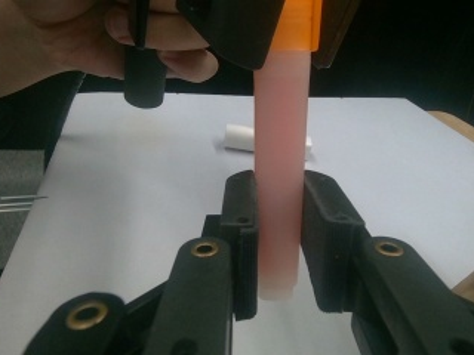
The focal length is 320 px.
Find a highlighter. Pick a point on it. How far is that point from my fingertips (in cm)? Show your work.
Where the fingertips would meet: pixel (270, 196), depth ≈ 11.2 cm
Highlighter: pixel (282, 77), depth ≈ 9.3 cm
Forward = object depth − fingertip depth = 9.3 − 11.2 = -1.9 cm
Right of the fingertips ≈ 0.2 cm
Down from the fingertips ≈ -3.6 cm
Total distance = √(forward² + right² + down²) = √((-1.9)² + 0.2² + (-3.6)²) = 4.1 cm
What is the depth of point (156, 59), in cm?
18.8
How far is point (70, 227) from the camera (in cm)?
22.1
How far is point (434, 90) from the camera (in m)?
1.322
